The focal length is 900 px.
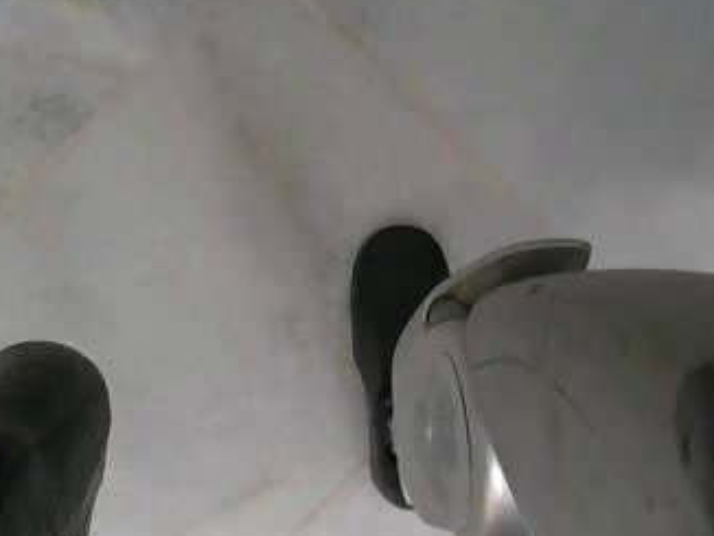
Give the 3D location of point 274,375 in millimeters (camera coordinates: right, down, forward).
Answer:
(-54, 71, 584)

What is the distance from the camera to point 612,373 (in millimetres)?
158

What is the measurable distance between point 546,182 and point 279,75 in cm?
18.6

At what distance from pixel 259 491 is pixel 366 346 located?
12.2 cm

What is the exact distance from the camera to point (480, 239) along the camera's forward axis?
1.930ft

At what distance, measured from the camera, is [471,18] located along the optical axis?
58.3 centimetres

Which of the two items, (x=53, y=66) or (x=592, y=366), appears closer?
(x=592, y=366)

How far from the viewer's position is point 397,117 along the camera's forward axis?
58.3cm

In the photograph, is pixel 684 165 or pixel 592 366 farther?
pixel 684 165

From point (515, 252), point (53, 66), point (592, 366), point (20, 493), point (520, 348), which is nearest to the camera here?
point (20, 493)

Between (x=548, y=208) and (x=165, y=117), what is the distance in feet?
0.84

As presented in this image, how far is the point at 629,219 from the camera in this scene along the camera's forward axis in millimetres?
595

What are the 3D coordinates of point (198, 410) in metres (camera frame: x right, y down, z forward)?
(-0.105, 0.095, 0.582)

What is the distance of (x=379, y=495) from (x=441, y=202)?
19.9 cm

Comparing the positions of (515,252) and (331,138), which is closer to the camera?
(515,252)

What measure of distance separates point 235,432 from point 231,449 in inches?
0.48

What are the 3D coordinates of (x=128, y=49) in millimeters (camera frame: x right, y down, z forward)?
(-146, -138, 575)

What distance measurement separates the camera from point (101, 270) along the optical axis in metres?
0.58

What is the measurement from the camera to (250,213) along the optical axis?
0.58 metres

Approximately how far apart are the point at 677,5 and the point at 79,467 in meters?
0.59

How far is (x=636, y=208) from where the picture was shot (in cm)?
59.5

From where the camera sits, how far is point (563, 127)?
590 mm

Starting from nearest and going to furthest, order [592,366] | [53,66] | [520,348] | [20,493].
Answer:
[20,493] < [592,366] < [520,348] < [53,66]
